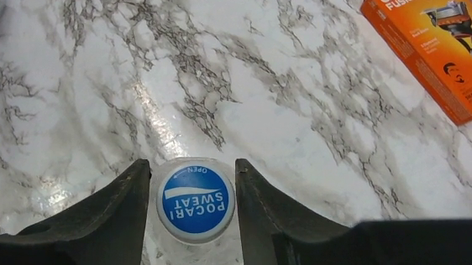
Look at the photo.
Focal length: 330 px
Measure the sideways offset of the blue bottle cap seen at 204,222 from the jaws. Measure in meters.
right 0.005 m
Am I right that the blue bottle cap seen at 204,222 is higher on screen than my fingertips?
no
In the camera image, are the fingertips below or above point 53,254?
above
